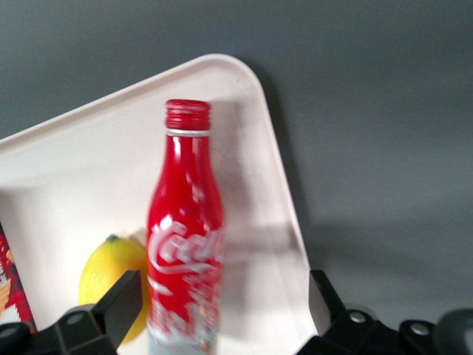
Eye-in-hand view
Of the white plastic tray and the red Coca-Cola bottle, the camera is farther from the white plastic tray.
